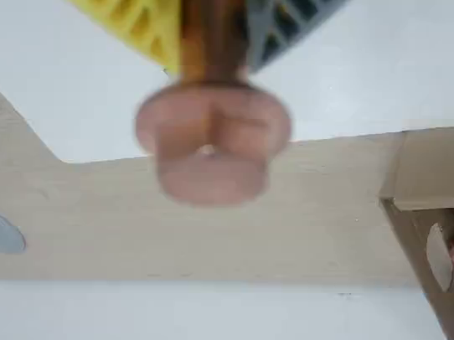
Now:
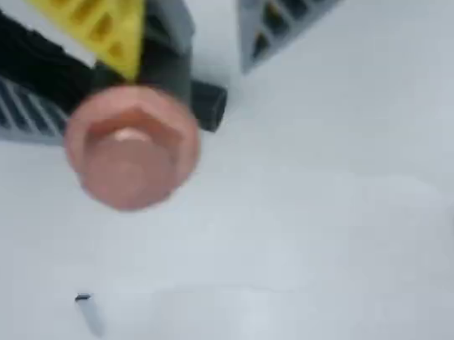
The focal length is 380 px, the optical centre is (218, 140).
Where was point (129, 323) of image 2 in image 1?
out of view
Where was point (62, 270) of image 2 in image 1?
out of view
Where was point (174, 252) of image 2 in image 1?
out of view
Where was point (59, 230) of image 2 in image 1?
out of view
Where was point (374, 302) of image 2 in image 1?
out of view
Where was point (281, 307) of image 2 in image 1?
out of view
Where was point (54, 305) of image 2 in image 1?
out of view
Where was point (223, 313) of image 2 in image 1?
out of view
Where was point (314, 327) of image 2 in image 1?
out of view
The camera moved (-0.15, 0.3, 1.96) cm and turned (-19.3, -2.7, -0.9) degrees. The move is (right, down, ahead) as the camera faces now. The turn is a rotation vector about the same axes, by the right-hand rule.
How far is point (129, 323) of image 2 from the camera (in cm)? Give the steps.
Same point in image 1: out of view, so can't triangulate
Depth by eye ≈ 24.4 cm
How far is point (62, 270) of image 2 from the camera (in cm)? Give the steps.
Same point in image 1: out of view, so can't triangulate
Depth by eye ≈ 25.8 cm
